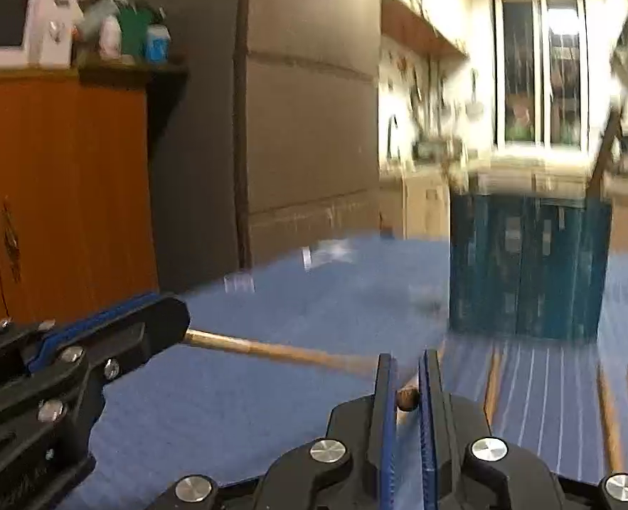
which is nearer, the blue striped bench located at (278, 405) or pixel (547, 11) The blue striped bench located at (278, 405).
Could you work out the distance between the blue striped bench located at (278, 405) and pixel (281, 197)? Approximately 29.0 in.
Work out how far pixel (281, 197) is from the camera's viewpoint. Approximately 39.2 in.
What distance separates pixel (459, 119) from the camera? Approximately 129.1 in.
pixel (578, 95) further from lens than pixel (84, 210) Yes.
